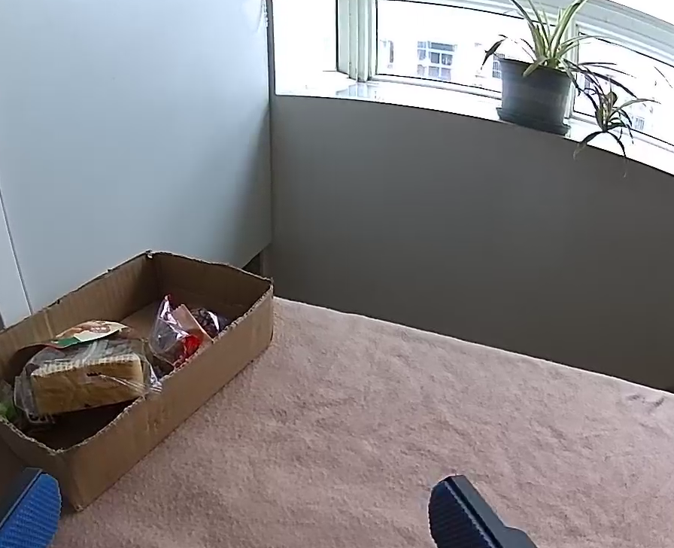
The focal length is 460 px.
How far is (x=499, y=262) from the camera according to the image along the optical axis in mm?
869

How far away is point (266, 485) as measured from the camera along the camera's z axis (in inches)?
11.50

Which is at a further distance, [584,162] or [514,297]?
[514,297]

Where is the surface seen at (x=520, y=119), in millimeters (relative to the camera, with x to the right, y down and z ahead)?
(345, -289, 776)

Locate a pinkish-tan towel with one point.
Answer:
(390, 473)

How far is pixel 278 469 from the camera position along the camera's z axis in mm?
306

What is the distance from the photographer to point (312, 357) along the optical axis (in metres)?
0.43

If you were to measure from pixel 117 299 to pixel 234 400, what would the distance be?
0.585 ft

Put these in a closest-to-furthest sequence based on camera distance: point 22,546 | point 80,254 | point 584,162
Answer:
point 22,546 → point 80,254 → point 584,162

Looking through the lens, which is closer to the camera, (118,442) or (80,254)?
(118,442)

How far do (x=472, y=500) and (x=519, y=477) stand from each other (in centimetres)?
27.3

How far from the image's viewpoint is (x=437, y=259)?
0.90 meters

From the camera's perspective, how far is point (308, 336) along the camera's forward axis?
46.0cm

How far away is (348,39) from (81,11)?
120.0cm

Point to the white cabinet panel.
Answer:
(119,134)

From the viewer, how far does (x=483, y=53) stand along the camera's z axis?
4.600 ft

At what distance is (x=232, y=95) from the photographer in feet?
2.37

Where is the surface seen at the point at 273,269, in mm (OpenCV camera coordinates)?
(-140, -10, 1019)

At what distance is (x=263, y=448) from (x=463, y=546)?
0.26 meters
